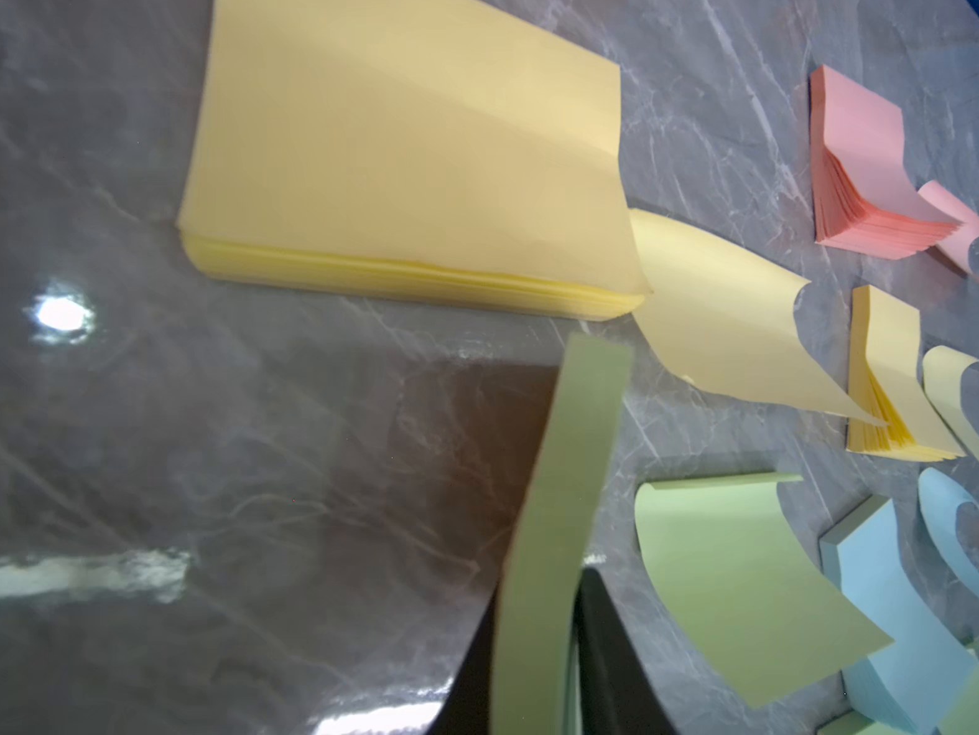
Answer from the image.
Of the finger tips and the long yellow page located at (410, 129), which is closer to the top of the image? The long yellow page located at (410, 129).
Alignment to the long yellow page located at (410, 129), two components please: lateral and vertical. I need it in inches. Left 1.3 in, up 3.5 in.
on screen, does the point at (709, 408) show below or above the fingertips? Above.
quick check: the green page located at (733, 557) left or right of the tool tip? Right.
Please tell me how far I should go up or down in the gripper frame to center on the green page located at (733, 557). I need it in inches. Down 1.6 in.
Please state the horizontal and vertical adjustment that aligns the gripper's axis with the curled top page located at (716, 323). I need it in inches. Right 2.4 in, up 1.1 in.
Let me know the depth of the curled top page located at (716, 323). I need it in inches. 6.0 in.
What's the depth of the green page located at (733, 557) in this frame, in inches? 5.9 in.
